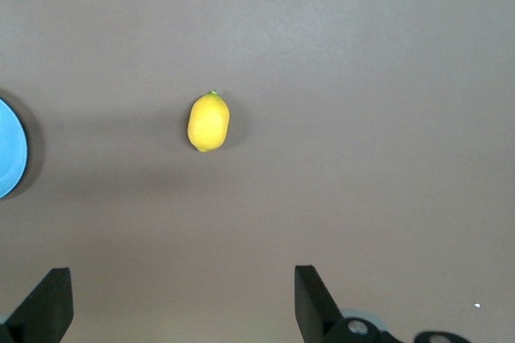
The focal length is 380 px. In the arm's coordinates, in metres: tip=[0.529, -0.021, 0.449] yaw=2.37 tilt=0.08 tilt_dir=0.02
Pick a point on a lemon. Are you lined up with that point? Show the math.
Lemon: at (208, 126)
Spot straight below the gripper: (215, 127)
Gap right in the image ≈ -0.010 m
Gap up in the image ≈ 0.002 m
Image right, in the arm's axes = (cos(yaw), sin(yaw)) = (cos(2.37), sin(2.37)) = (-0.717, 0.697)
Image up, in the arm's axes = (-sin(yaw), cos(yaw)) = (-0.697, -0.717)
Move = gap right × image right + gap up × image up = -0.010 × (-0.717, 0.697) + 0.002 × (-0.697, -0.717) = (0.006, -0.008) m
Goal = tip + move = (0.529, -0.021) + (0.006, -0.008) = (0.535, -0.029) m
Length of the move = √(0.006² + (-0.008)²) = 0.010 m
Lined up (within 0.02 m)? 0.010 < 0.02, so yes
